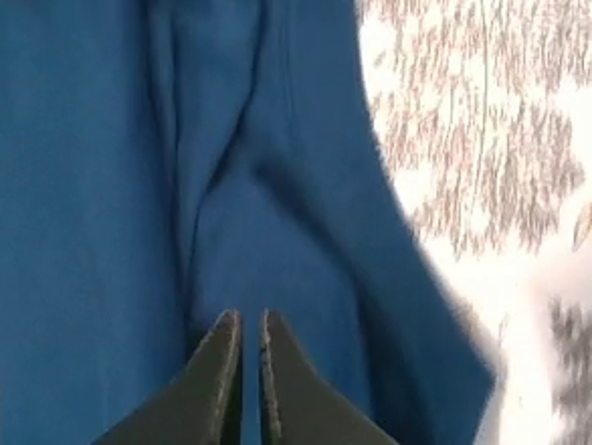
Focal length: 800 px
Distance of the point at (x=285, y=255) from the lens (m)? 0.232m
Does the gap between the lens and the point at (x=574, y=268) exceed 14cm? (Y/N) Y
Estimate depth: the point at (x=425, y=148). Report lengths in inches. 8.9in
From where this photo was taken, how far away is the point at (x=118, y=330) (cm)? 23.5cm
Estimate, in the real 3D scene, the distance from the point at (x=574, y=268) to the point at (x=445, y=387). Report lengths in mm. 46mm
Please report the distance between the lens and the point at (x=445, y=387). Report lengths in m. 0.214m
